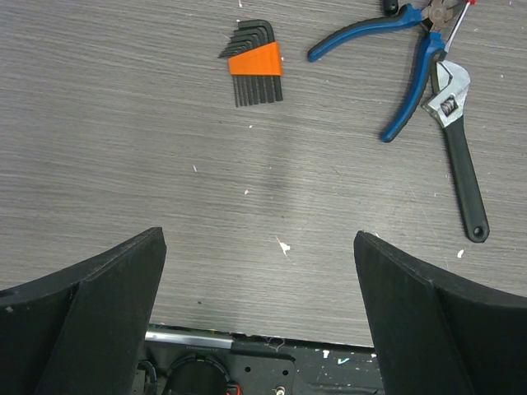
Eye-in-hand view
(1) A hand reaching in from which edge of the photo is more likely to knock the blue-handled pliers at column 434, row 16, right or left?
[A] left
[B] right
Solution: [B] right
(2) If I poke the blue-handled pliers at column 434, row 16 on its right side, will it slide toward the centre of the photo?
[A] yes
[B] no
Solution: [A] yes
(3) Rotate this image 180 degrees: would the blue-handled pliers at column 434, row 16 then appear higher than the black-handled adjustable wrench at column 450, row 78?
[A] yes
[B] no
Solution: [B] no
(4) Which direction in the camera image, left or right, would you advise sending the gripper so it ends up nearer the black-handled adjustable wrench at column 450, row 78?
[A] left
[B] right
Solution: [B] right
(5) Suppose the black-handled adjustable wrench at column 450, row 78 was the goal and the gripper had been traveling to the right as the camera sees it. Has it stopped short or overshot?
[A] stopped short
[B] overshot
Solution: [A] stopped short
